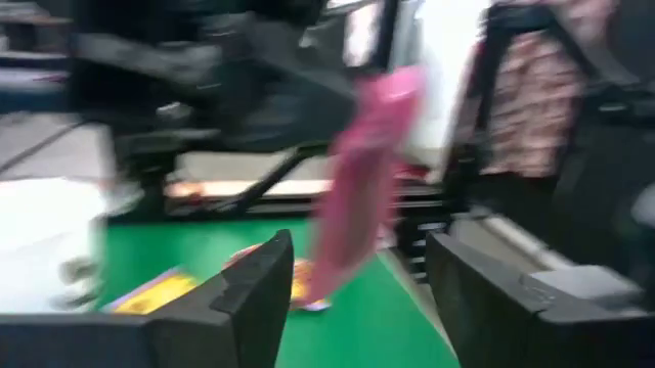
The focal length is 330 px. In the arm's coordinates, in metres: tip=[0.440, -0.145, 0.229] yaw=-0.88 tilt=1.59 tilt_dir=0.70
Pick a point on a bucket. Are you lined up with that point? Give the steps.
Bucket: pixel (51, 208)
Spot straight below the gripper: below the image
Offset right in the image ~ -0.302 m
Offset up in the image ~ 0.231 m
Image right, in the arm's axes = (cos(yaw), sin(yaw)) = (cos(-0.88), sin(-0.88)) = (0.637, -0.771)
Image up, in the arm's axes = (-sin(yaw), cos(yaw)) = (0.771, 0.637)
Move = offset right * image right + offset up * image up = -0.302 * (0.637, -0.771) + 0.231 * (0.771, 0.637) = (-0.014, 0.380) m
Target = tip + move = (0.440, -0.145) + (-0.014, 0.380) = (0.426, 0.235) m
Distance to move = sqrt((-0.014)**2 + 0.380**2) = 0.380 m
Lined up (within 0.02 m)? 0.380 >= 0.02, so no
